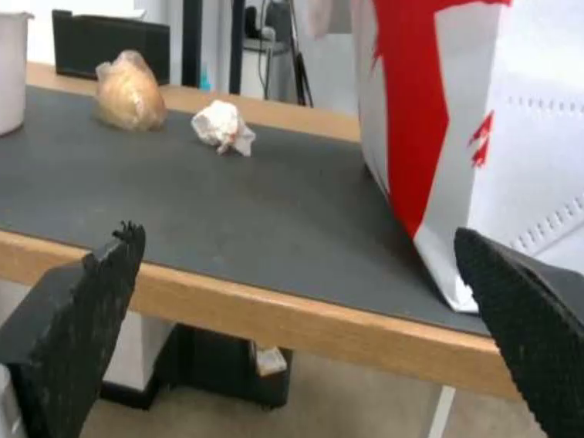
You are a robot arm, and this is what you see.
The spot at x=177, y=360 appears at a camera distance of 49.2 inches.
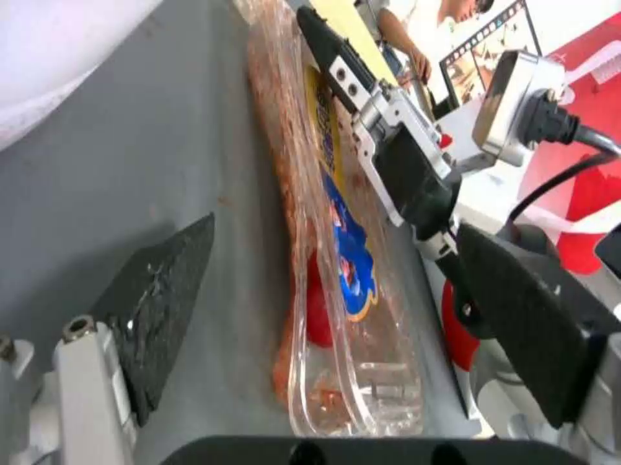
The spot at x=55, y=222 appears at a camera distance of 3.9 inches.
